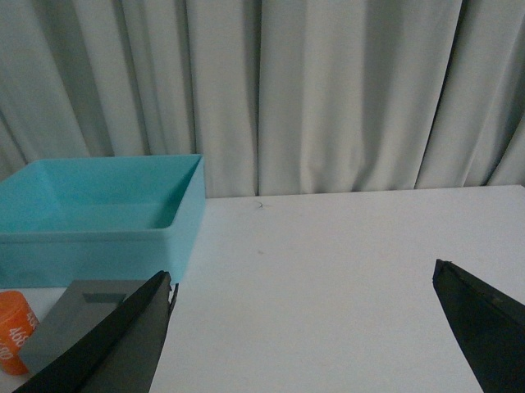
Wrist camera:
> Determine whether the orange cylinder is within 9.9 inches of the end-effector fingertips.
No
